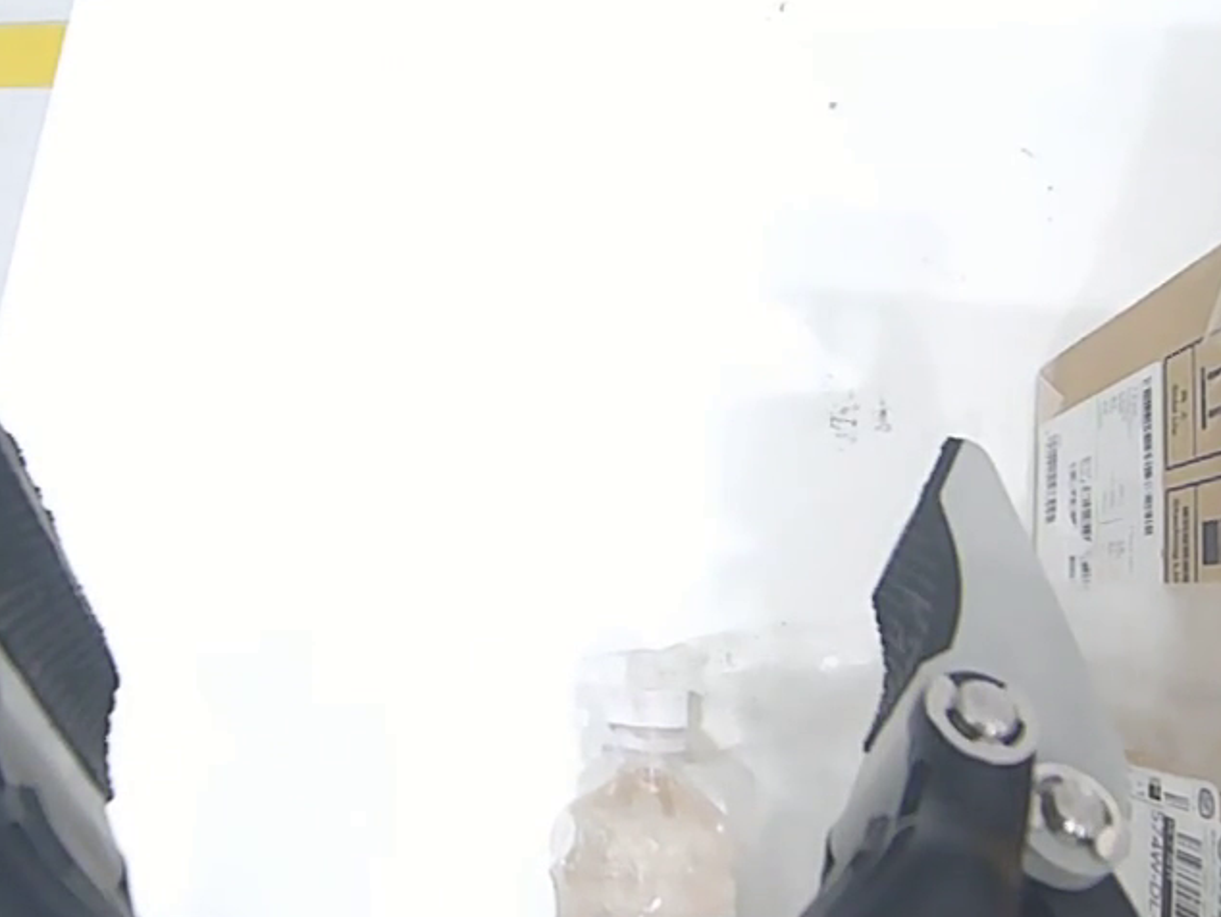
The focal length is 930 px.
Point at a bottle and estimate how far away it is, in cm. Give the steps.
Pixel: (646, 864)
Edges: (559, 838), (732, 838)
Span in the image = 732 - 559 = 173 px
Actual span ≈ 6.2 cm
Distance = focal length × actual span / span in the image = 930 × 6.2 / 173 = 33.3 cm
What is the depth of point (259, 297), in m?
0.434
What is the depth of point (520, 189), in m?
0.425
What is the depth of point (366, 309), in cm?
42.3
